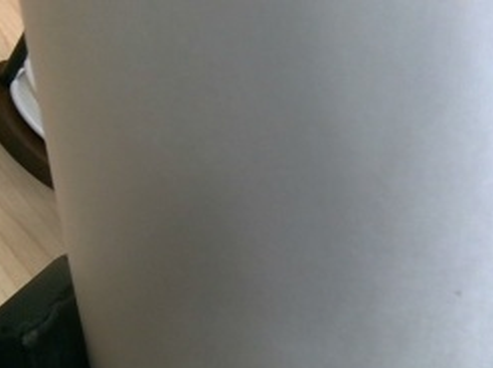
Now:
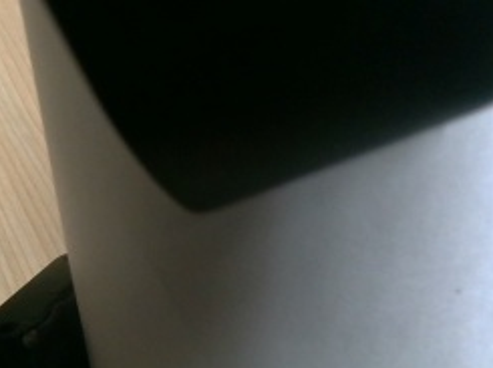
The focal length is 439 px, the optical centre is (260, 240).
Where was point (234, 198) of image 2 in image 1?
moved
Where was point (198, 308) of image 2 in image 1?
moved
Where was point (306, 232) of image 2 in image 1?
moved
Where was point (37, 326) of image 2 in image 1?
on the gripper
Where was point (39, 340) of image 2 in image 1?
on the gripper
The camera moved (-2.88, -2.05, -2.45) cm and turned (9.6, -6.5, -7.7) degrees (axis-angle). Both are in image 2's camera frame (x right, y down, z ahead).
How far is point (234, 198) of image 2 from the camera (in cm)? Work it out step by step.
In image 1: it moved, so can't triangulate
Estimated depth ≈ 4.7 cm
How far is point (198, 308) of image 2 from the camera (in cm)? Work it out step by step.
In image 1: it moved, so can't triangulate
Estimated depth ≈ 5.2 cm
